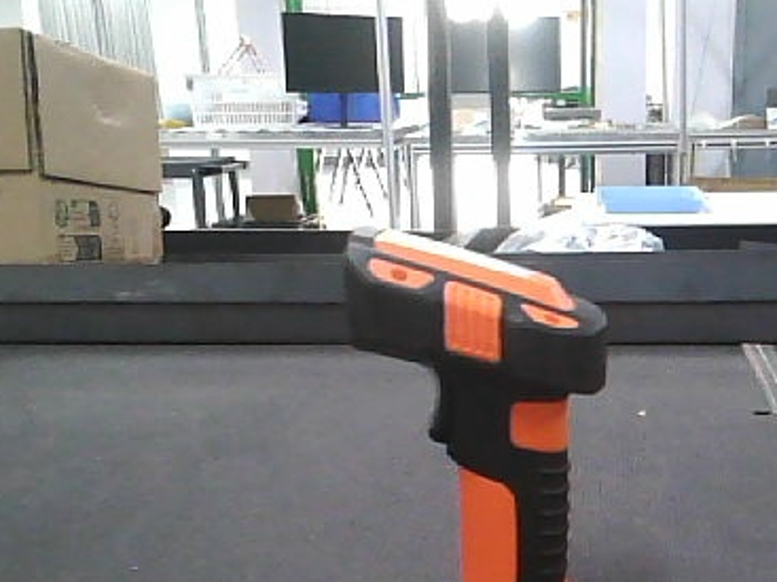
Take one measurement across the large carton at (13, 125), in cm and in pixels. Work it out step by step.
Actual span ~ 21.5 cm
Edge pixels: (13, 30), (13, 261)
Apparent span = 261 - 30 = 231 px
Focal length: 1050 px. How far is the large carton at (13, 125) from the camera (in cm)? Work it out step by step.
Distance from the camera = focal length * actual span / apparent span = 1050 * 21.5 / 231 = 97.7 cm
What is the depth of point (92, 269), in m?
1.00
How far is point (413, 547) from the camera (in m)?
0.56
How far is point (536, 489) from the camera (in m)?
0.40
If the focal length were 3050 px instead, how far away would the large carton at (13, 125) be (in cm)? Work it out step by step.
Distance from the camera = focal length * actual span / apparent span = 3050 * 21.5 / 231 = 283.9 cm
